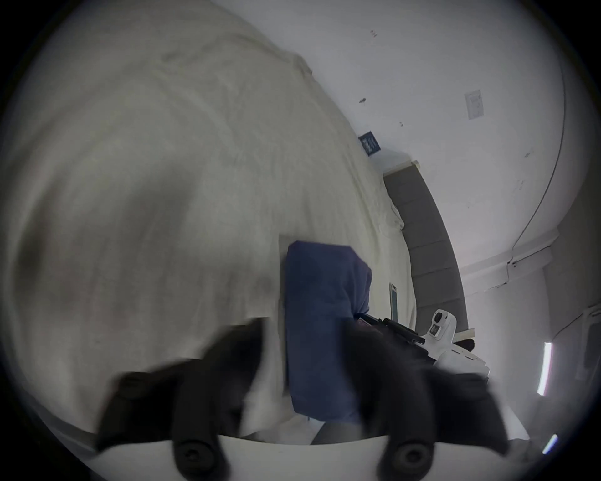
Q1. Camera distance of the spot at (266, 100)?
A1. The spot at (266, 100) sits about 242 millimetres away.

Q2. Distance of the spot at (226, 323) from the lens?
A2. 117 millimetres or so.

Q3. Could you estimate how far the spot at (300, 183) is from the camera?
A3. It's roughly 255 millimetres from the lens.

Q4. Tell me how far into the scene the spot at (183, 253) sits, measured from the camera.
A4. Looks like 106 millimetres.

